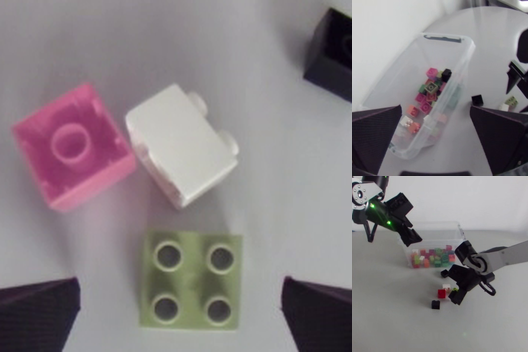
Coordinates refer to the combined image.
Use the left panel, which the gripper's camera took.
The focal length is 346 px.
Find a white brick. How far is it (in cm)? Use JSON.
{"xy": [179, 146], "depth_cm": 10.0}
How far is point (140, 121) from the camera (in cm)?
10.0
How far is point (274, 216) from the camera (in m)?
0.129
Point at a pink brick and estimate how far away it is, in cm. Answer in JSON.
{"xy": [73, 146], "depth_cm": 11.0}
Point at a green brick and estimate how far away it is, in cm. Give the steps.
Position in the image: (190, 279)
Endpoints: (189, 330), (193, 231)
Span in the image = √((193 − 189)² + (330 − 231)²) = 99 px
True span ≈ 3.1 cm
Distance = focal length × true span / span in the image = 346 × 3.1 / 99 = 10.8 cm
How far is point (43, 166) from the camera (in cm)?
10.7
